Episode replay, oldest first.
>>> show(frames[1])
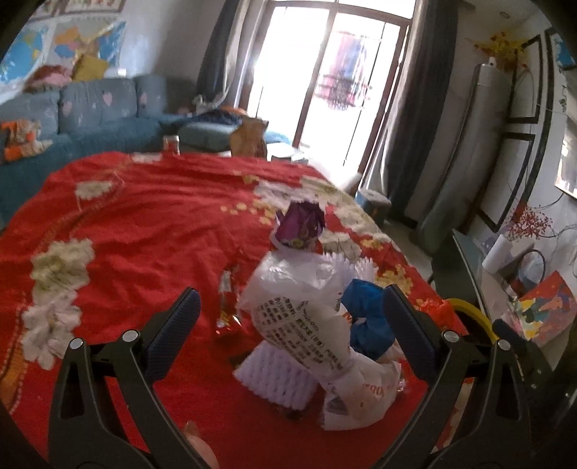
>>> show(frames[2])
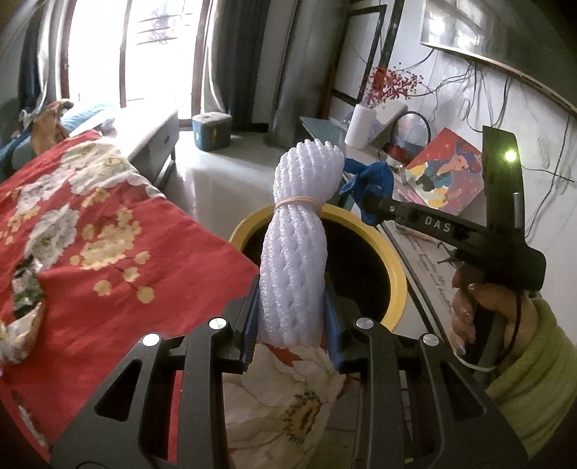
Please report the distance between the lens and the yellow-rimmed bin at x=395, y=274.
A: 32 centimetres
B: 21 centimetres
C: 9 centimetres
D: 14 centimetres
A
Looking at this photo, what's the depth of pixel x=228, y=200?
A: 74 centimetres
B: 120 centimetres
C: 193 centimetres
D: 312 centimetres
B
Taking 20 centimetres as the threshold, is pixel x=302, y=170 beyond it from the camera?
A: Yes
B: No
B
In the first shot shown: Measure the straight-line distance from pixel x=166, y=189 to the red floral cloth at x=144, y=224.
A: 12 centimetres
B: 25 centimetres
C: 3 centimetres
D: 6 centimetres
A
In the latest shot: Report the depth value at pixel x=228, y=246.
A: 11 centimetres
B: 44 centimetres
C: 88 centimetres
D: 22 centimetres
D
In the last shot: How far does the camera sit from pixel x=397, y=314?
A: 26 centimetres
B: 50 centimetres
A
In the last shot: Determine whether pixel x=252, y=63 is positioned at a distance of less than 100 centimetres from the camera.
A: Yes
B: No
B
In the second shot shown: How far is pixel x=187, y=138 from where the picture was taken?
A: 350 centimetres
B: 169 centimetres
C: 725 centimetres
B
